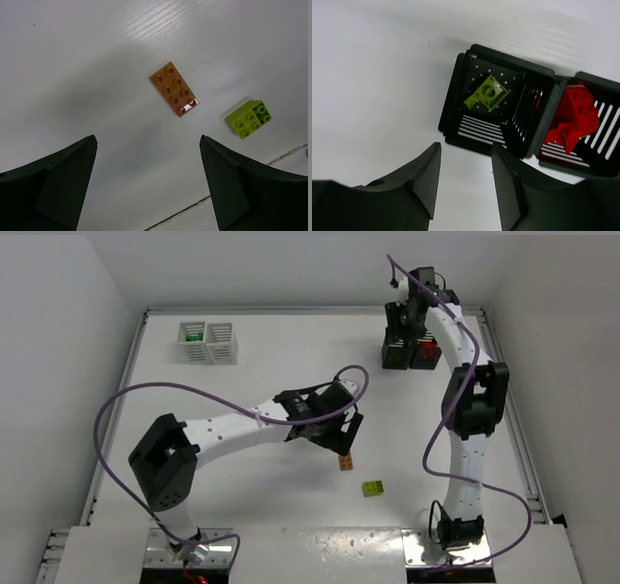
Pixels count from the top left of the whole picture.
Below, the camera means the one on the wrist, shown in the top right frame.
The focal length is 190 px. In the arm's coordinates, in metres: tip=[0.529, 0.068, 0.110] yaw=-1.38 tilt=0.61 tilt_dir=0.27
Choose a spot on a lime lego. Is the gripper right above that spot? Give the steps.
Lime lego: pixel (488, 94)
Where the gripper would land: (468, 127)
Gap right in the picture: about 0.023 m
Gap up in the picture: about 0.026 m
Picture right, in the arm's axes = (cos(yaw), sin(yaw)) = (cos(-1.38), sin(-1.38)) = (0.190, -0.982)
Picture up, in the arm's axes = (-sin(yaw), cos(yaw)) = (0.982, 0.190)
Move = gap right * picture right + gap up * picture up = 0.023 * (0.190, -0.982) + 0.026 * (0.982, 0.190) = (0.030, -0.018) m
New position = tip + move = (0.529, 0.068) + (0.030, -0.018) = (0.559, 0.050) m
Distance to move = sqrt(0.030^2 + (-0.018)^2) = 0.035 m
Lined up (within 0.02 m)? 0.035 >= 0.02, so no
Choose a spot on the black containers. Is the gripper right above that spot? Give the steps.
Black containers: pixel (504, 58)
Where the gripper would land: (468, 127)
Gap right in the picture: about 0.030 m
Gap up in the picture: about 0.066 m
Picture right, in the arm's axes = (cos(yaw), sin(yaw)) = (cos(-1.38), sin(-1.38)) = (0.190, -0.982)
Picture up, in the arm's axes = (-sin(yaw), cos(yaw)) = (0.982, 0.190)
Move = gap right * picture right + gap up * picture up = 0.030 * (0.190, -0.982) + 0.066 * (0.982, 0.190) = (0.071, -0.017) m
New position = tip + move = (0.529, 0.068) + (0.071, -0.017) = (0.600, 0.051) m
Distance to move = sqrt(0.071^2 + (-0.017)^2) = 0.073 m
Lined up (within 0.02 m)? 0.073 >= 0.02, so no
